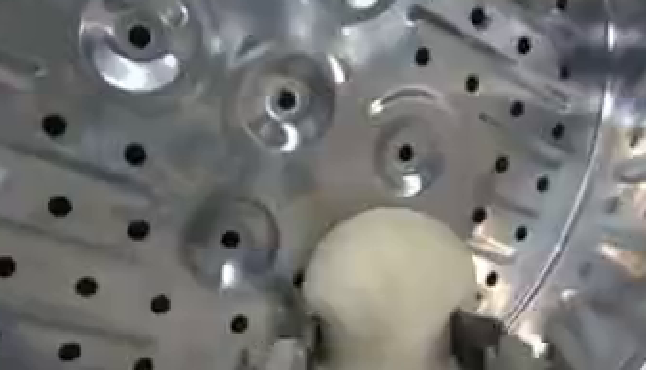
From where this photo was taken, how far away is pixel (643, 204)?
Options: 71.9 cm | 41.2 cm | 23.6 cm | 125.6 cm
23.6 cm
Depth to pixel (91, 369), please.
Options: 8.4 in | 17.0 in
8.4 in
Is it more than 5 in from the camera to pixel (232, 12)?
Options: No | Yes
Yes
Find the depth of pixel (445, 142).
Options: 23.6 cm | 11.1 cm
23.6 cm
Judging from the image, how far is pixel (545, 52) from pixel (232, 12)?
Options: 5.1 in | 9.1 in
5.1 in
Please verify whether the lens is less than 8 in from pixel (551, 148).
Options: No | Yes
No
